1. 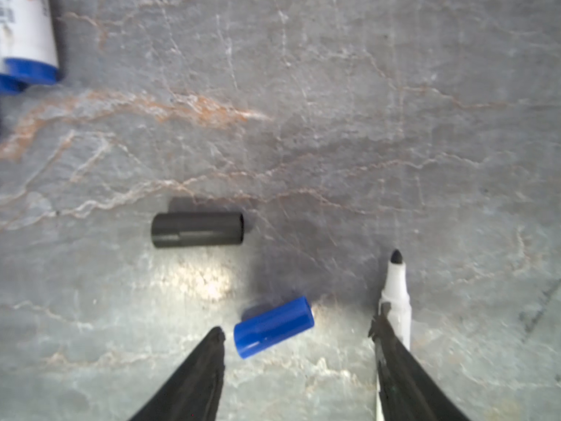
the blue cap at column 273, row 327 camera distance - 10.7 centimeters
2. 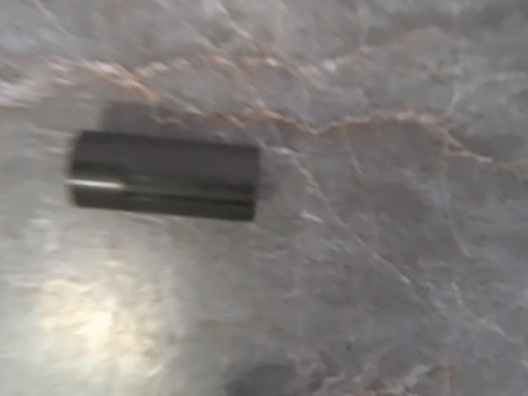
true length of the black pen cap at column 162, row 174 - 3.3 centimeters
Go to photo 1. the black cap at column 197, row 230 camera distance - 9.7 centimeters
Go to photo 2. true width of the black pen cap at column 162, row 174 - 1.2 centimeters
